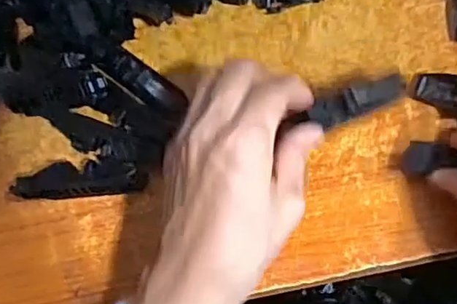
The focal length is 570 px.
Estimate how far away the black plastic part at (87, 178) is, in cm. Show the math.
Edges: (12, 183), (148, 180)
Actual size ≈ 8.2 cm
Size in the image = √((148 - 12)² + (183 - 180)²) = 136 px
Depth = focal length · actual size / size in the image = 570 · 8.2 / 136 = 34.4 cm
